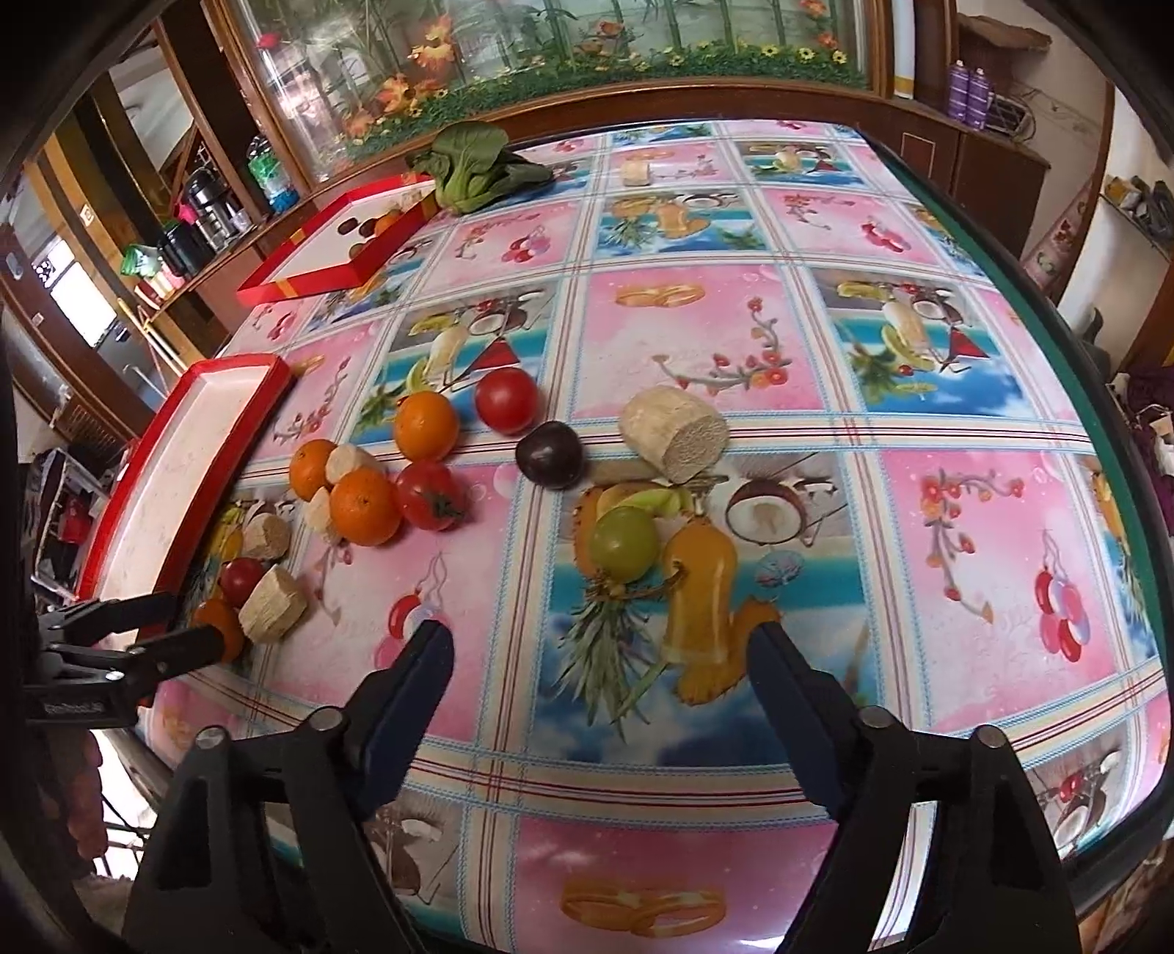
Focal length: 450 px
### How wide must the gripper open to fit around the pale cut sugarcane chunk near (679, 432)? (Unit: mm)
43 millimetres

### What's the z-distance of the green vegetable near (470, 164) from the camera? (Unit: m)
0.345 metres

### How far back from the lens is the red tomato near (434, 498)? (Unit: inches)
7.0 inches

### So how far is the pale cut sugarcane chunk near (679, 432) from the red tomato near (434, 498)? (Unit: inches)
4.0 inches

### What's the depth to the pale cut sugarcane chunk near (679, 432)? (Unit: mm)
165 millimetres

